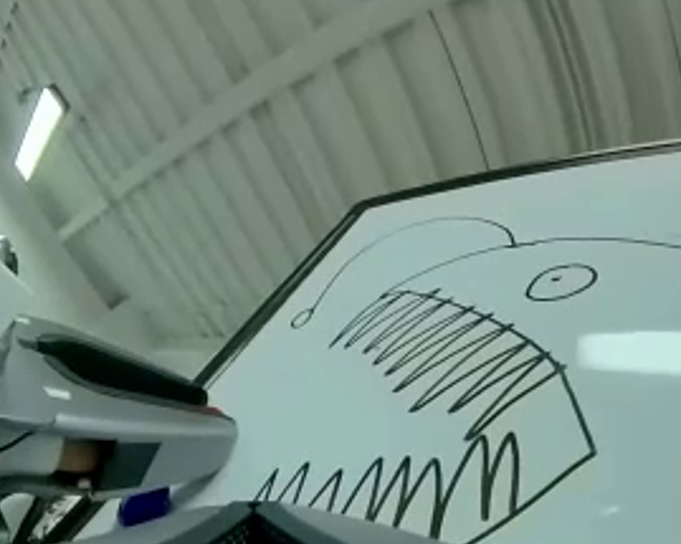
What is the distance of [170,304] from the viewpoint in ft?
10.184

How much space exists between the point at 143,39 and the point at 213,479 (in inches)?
91.21

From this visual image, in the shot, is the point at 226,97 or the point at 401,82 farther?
the point at 226,97

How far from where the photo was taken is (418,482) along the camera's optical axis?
0.397ft

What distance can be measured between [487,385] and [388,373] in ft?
0.151

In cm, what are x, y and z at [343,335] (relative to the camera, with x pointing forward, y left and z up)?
(21.9, -0.2, -3.6)

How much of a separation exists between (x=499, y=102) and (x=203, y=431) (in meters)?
1.495

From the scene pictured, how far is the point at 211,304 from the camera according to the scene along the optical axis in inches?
110.61

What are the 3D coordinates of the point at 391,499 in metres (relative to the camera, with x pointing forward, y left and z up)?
(0.118, -0.020, -0.077)

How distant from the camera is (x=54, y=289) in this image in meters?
2.825

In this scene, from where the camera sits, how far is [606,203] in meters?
0.230

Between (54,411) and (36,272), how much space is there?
3.691 m

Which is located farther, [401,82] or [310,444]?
[401,82]

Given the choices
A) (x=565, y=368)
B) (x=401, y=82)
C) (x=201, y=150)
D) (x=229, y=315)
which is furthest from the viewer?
(x=229, y=315)

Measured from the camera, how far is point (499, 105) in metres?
1.326

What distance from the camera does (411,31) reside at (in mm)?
1304

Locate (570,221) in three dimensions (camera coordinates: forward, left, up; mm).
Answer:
(230, -144, 33)

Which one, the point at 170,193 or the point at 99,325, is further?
the point at 99,325

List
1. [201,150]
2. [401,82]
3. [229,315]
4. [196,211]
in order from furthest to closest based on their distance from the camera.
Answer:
1. [229,315]
2. [196,211]
3. [201,150]
4. [401,82]

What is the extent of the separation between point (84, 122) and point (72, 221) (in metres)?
0.957

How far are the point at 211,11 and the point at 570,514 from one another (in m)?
2.022

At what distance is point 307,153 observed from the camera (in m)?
1.775

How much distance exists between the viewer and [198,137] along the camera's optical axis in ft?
6.300
